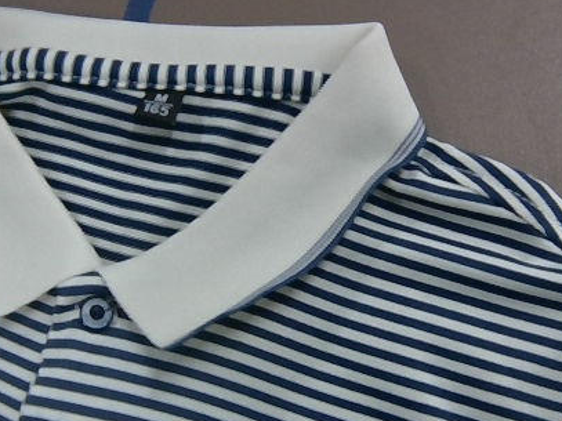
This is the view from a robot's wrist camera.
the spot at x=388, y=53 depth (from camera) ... 22 centimeters
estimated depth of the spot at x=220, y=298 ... 20 centimeters
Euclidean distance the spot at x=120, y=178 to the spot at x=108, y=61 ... 4 centimeters
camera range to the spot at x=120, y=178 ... 23 centimeters
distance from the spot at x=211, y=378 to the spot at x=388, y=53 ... 12 centimeters
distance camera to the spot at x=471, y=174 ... 21 centimeters
